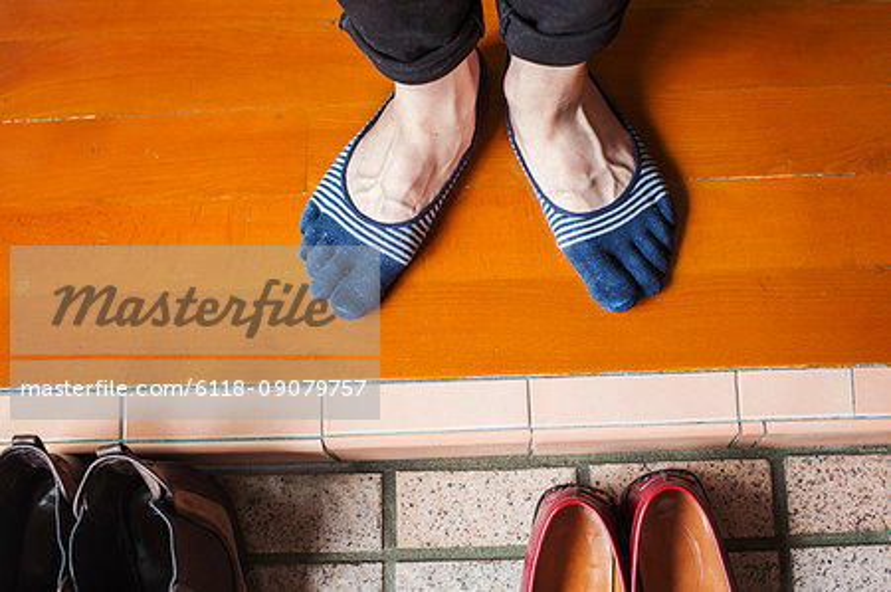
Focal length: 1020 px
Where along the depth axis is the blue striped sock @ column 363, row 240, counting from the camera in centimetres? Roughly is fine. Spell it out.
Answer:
Seventy-four centimetres
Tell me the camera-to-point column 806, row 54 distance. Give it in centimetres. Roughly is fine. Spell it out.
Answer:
Seventy-eight centimetres
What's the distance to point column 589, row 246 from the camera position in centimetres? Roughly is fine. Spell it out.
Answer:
Seventy-three centimetres
